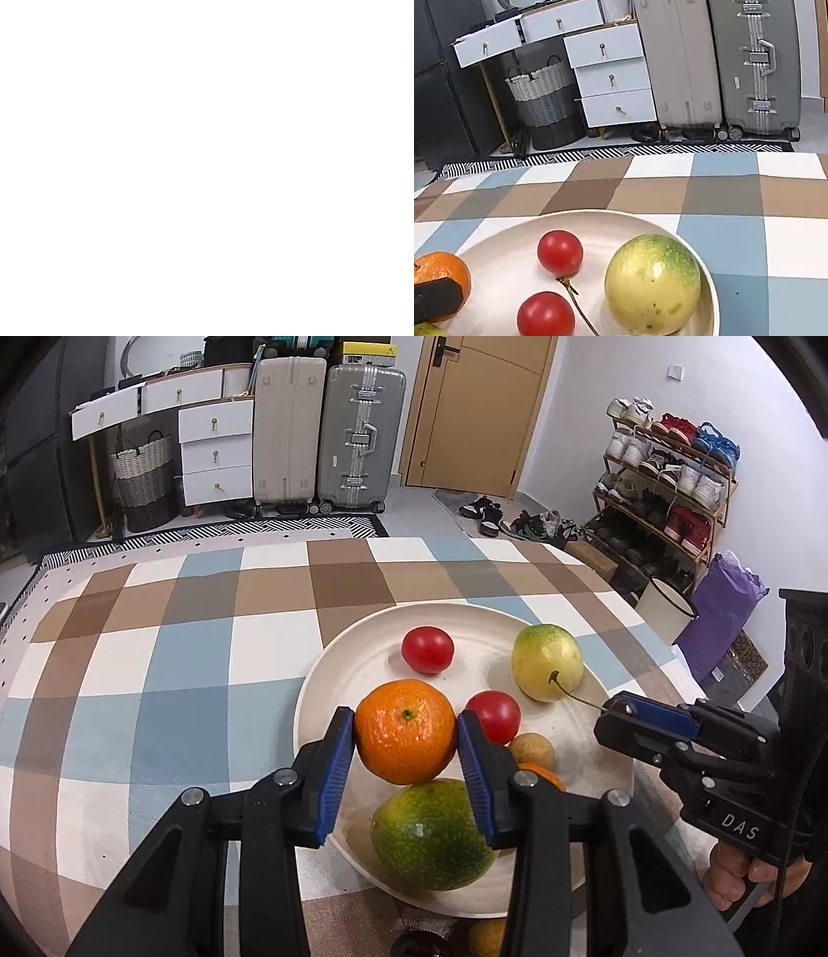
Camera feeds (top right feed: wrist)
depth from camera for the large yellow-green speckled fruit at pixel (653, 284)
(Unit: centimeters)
15.5cm
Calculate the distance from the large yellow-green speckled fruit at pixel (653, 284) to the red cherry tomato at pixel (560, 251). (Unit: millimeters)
93mm
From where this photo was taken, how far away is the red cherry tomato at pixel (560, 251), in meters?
0.229m
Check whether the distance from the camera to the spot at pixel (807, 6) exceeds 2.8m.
No
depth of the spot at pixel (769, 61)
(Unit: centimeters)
151.1cm
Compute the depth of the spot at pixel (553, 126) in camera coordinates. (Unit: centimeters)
189.9cm
